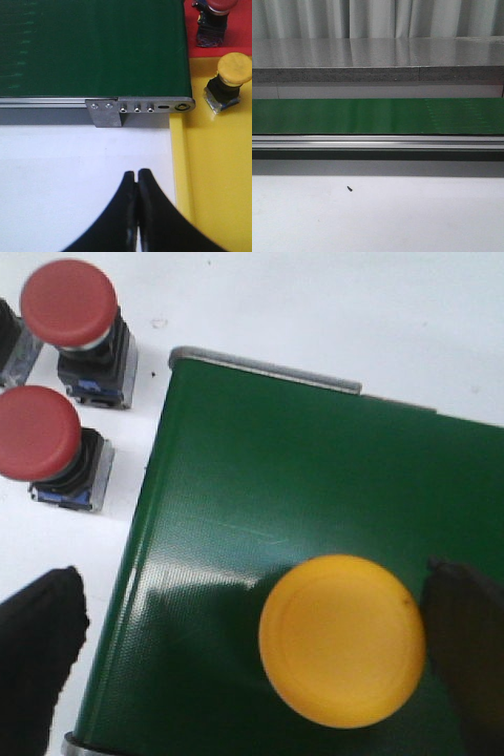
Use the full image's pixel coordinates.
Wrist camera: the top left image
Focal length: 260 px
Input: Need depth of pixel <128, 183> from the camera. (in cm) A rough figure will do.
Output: It's about 10cm away.
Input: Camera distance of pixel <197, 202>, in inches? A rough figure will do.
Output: Its depth is about 11in.
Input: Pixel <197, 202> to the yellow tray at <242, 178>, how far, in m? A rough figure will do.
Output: Around 0.06m, point to point.
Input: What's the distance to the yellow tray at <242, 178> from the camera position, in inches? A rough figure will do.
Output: The camera is 11in from the yellow tray at <242, 178>.
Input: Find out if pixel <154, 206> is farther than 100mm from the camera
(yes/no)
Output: no
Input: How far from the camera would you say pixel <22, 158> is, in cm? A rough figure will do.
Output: I'd estimate 32cm.
